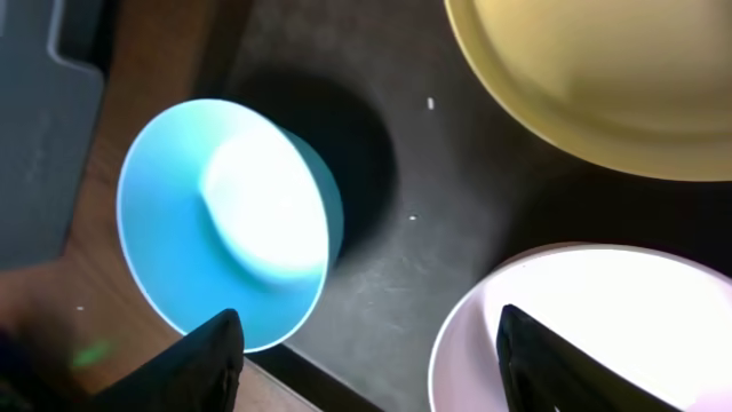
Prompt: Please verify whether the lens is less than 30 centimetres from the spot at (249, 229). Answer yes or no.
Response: Yes.

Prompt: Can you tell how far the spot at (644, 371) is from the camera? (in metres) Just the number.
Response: 0.16

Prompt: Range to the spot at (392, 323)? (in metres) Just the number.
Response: 0.20

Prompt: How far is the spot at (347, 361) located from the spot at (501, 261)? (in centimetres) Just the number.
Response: 11

